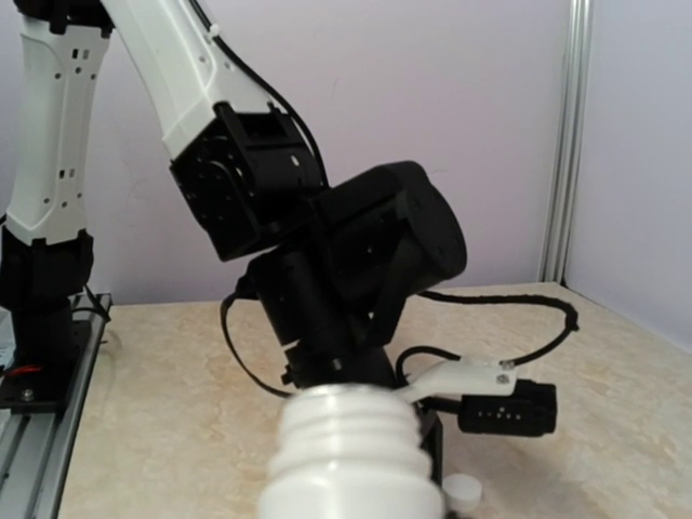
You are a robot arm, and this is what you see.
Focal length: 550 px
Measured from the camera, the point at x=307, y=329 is 309 mm away.
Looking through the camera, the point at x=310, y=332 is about 309 mm away.
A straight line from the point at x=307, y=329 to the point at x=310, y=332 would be 3 mm long.
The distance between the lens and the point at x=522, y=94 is 859 mm.
